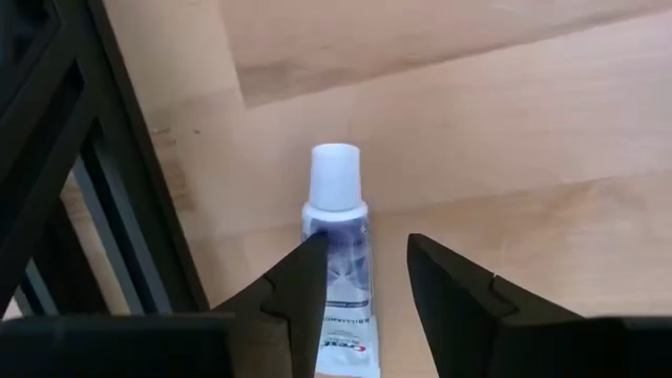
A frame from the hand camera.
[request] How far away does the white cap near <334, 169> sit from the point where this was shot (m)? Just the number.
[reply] 0.118
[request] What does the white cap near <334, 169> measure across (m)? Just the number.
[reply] 0.017
